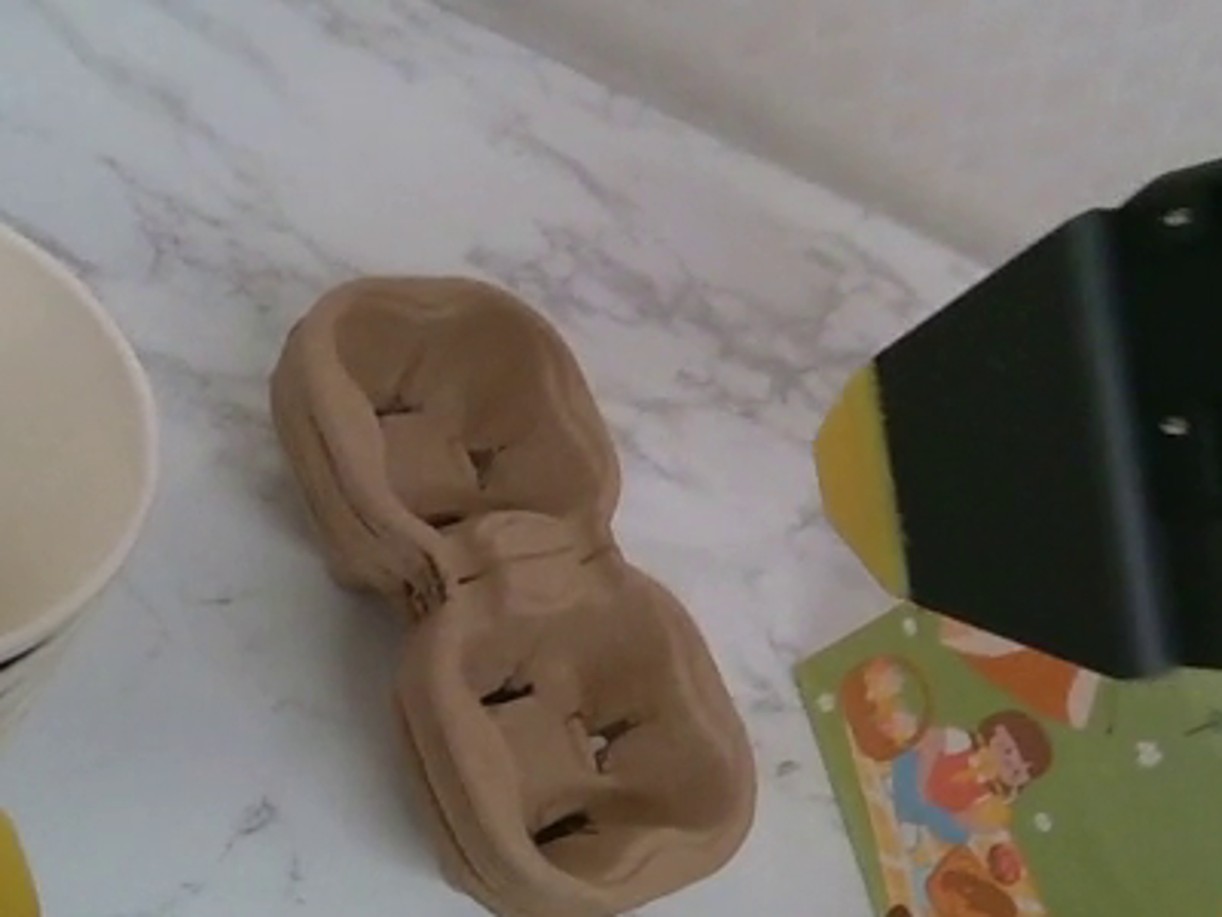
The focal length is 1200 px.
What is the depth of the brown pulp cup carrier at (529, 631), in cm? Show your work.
Actual span ~ 21.2 cm
Edge pixels: (396, 279), (633, 905)
Span in pixels = sqrt((633 - 396)**2 + (905 - 279)**2) = 669 px
Distance = focal length * actual span / span in pixels = 1200 * 21.2 / 669 = 38.0 cm
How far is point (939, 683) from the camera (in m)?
0.468
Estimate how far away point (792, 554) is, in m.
0.564
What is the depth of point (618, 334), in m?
0.568
